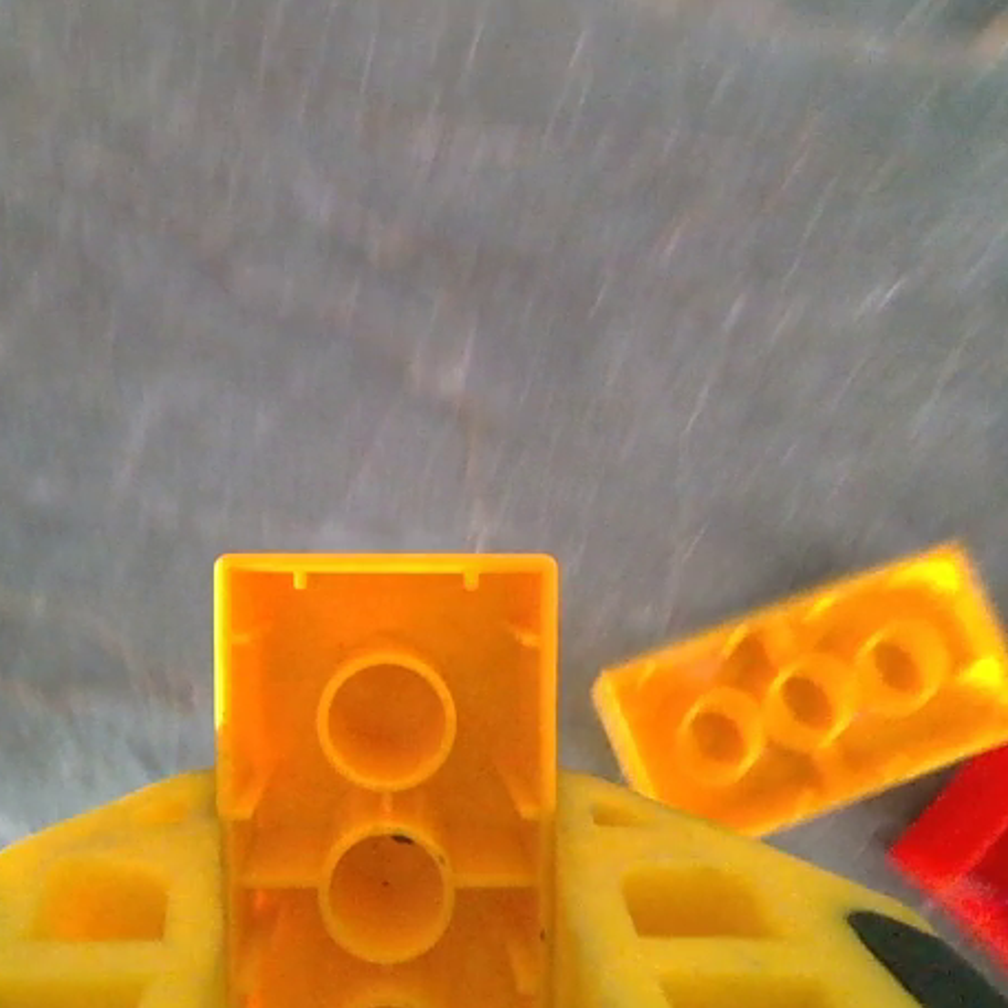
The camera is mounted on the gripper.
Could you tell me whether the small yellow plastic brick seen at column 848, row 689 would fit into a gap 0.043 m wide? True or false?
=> True
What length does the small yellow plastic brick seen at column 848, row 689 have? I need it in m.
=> 0.066 m
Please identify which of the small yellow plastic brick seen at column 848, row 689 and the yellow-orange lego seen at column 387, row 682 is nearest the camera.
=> The yellow-orange lego
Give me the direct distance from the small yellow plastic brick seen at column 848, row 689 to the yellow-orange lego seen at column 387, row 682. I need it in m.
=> 0.097 m
